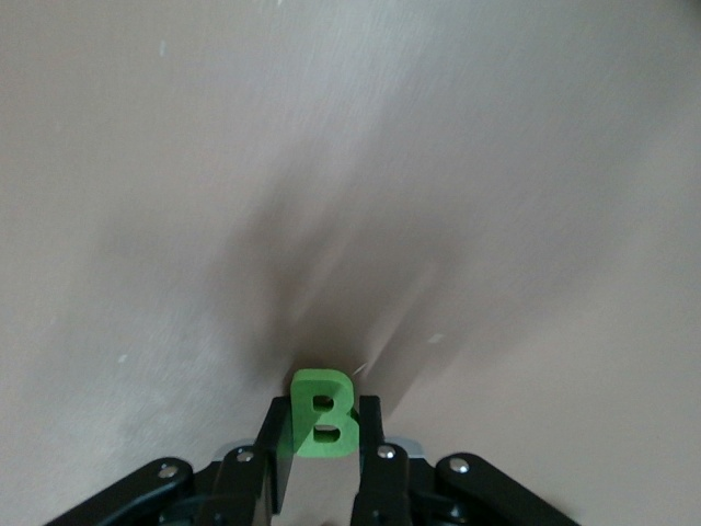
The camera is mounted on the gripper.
Prompt: I'd like the distance from the camera to pixel (x=635, y=424). [centimeters] Round it. Write numbers in words.
Response: Seventeen centimetres.

Prompt: Let me know the depth of pixel (x=610, y=433). [centimeters] Round it. Write numbers in words.
Response: Seventeen centimetres.

Prompt: From this vantage point, how far off is pixel (x=362, y=477), in centimeters? Round it. Write numbers in words.
Response: Eleven centimetres.

